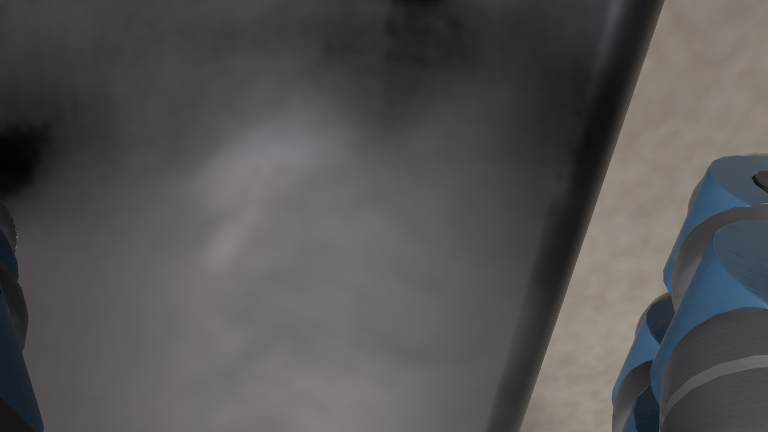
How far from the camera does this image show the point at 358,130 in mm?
112

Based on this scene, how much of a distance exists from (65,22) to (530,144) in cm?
8.3

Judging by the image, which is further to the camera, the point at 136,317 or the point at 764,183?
the point at 136,317

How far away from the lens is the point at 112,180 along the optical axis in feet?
0.386

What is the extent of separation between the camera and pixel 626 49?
106 mm

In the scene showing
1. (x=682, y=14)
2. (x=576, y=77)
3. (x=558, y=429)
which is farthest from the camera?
(x=558, y=429)

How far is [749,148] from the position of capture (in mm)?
1070

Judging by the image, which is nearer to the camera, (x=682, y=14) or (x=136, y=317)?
(x=136, y=317)

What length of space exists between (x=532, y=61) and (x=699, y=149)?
1102 mm

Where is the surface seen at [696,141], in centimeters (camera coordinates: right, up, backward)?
(54.2, 12.9, -106.1)

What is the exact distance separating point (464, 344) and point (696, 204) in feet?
0.209

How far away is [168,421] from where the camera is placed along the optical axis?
0.514ft

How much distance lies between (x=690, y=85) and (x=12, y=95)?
108.0cm

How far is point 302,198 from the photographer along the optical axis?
0.395 feet

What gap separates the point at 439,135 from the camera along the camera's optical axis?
113 mm

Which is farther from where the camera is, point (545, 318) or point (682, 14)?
point (682, 14)

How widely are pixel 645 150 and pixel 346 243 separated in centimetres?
105.9

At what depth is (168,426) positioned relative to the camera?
158 millimetres

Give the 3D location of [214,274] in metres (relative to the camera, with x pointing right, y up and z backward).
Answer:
(-0.036, -0.012, -0.131)

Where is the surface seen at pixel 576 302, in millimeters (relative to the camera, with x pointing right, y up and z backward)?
(397, -178, -1262)

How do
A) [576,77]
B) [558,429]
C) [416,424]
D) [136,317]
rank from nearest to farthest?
[576,77], [136,317], [416,424], [558,429]

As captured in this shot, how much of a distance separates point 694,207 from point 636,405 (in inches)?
1.28

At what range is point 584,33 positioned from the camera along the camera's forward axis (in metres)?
0.103
